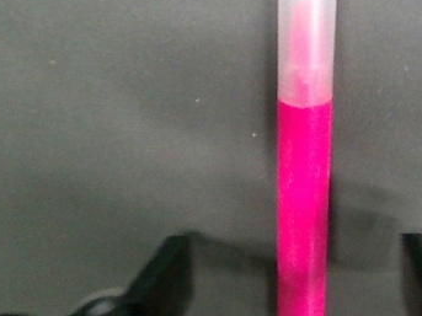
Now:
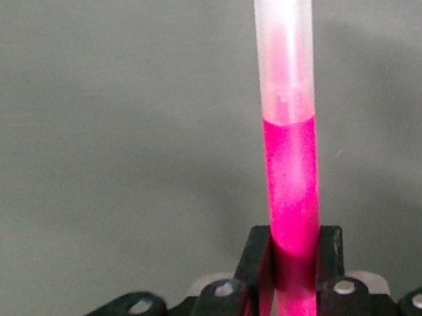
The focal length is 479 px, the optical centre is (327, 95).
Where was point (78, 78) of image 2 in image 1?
out of view
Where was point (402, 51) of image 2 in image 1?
out of view
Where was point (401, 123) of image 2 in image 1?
[343, 98]
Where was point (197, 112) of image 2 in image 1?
[17, 72]
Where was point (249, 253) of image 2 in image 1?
on the gripper
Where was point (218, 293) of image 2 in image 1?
on the gripper
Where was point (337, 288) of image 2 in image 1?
on the gripper
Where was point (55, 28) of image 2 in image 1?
out of view
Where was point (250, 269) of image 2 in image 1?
on the gripper
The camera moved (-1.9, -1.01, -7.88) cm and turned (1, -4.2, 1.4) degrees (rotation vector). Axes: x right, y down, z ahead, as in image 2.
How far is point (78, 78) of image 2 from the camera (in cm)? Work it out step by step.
In image 1: out of view, so can't triangulate
Depth: about 21.8 cm
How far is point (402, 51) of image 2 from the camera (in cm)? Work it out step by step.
In image 1: out of view, so can't triangulate
Depth: about 21.0 cm
